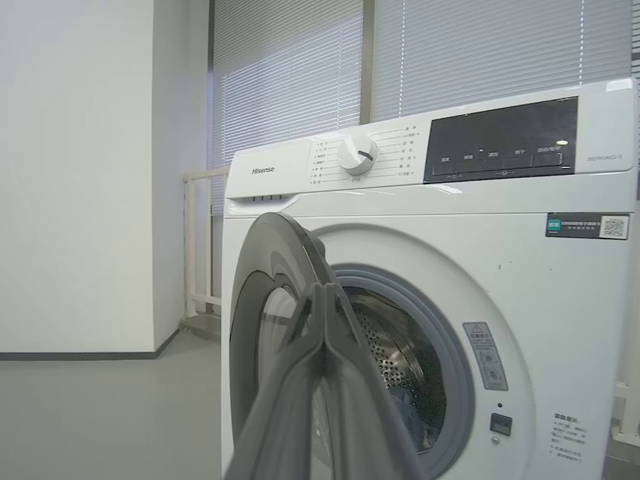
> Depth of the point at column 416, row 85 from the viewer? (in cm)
132.4 cm.
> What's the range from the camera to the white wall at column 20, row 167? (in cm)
150.7 cm.
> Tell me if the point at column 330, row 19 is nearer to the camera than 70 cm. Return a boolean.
False
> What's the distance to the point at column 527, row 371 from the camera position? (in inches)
13.2 in.
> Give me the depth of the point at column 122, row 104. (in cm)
161.5 cm.
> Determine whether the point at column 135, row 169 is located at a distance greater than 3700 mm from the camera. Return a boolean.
False
